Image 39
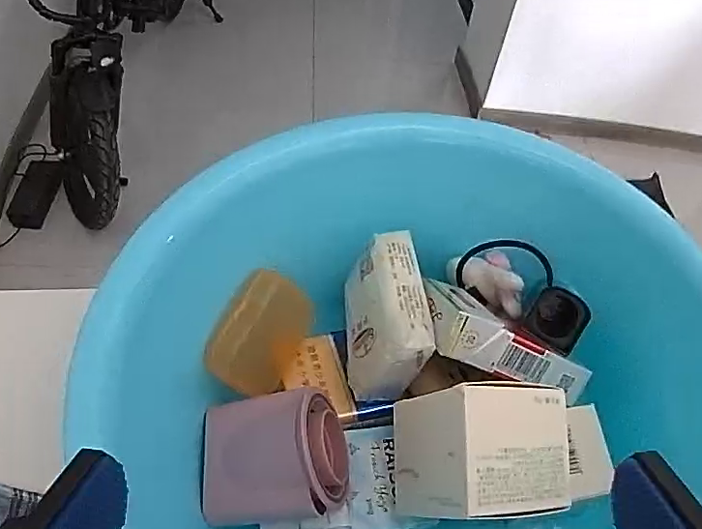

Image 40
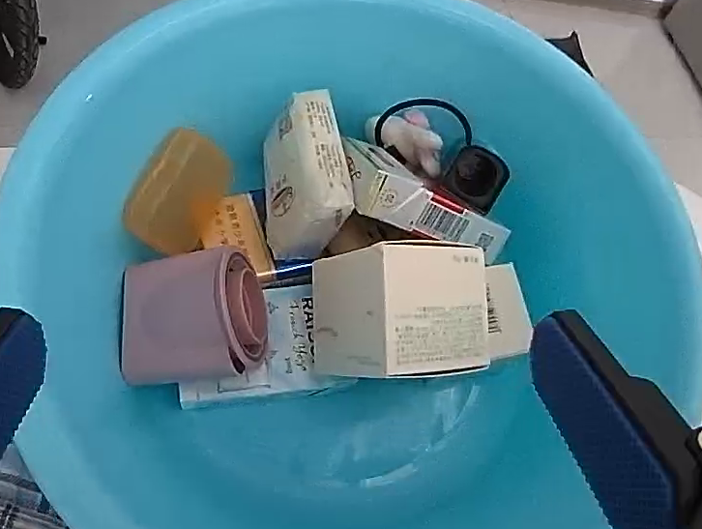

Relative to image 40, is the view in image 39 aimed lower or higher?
Higher

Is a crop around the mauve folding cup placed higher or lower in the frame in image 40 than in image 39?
Higher

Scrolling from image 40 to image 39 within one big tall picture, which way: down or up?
Up

